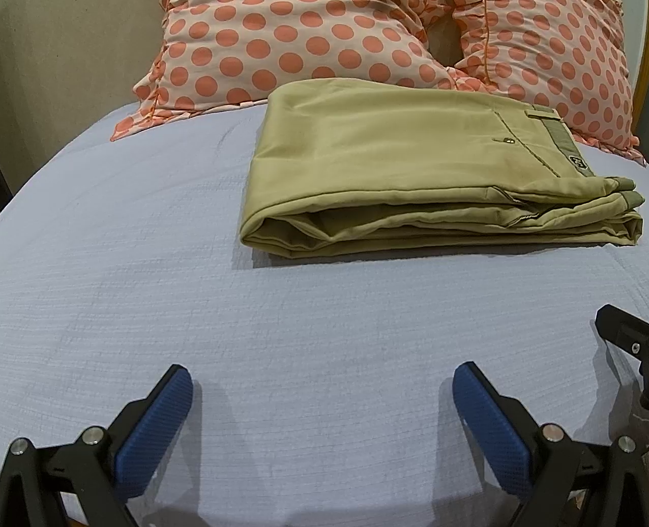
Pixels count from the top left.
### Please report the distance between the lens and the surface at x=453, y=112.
About 26.4 cm

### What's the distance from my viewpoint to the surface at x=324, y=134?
About 23.4 cm

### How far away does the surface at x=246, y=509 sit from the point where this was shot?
About 8.1 cm

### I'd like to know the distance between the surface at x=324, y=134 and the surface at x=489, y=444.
About 23.0 cm

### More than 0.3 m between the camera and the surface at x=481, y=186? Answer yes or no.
No

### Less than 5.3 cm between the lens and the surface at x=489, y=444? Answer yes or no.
No

